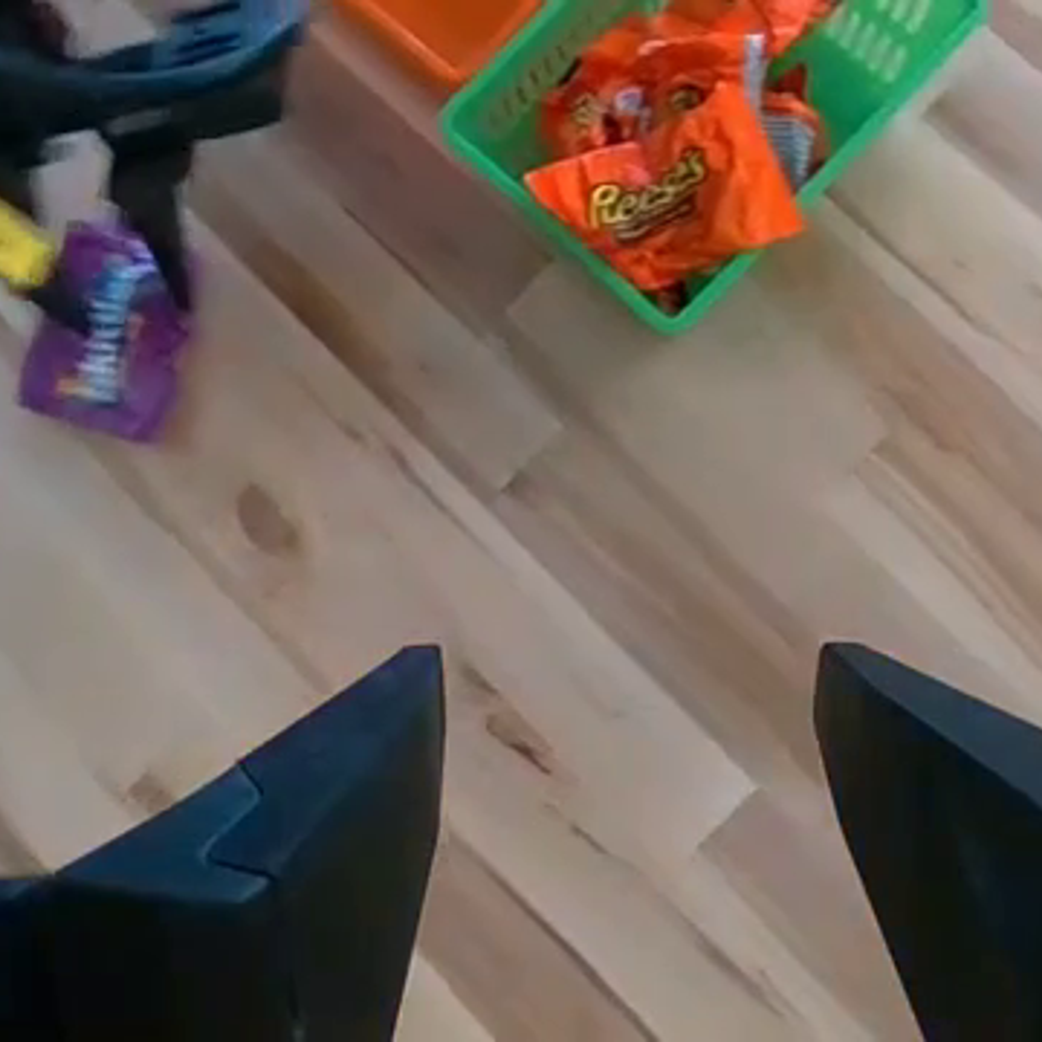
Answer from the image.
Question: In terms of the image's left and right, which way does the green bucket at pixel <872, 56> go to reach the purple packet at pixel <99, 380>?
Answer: left

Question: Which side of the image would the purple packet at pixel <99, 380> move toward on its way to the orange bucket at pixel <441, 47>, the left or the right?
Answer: right

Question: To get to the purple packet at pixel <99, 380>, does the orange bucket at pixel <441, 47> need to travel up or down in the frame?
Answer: down

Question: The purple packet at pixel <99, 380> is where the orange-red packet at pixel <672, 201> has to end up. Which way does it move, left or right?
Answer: left

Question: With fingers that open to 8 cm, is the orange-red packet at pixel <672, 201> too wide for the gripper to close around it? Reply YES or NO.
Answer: NO

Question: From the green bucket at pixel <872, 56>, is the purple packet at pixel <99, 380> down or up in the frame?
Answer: down

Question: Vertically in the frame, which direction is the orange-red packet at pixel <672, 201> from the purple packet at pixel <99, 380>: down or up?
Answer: up

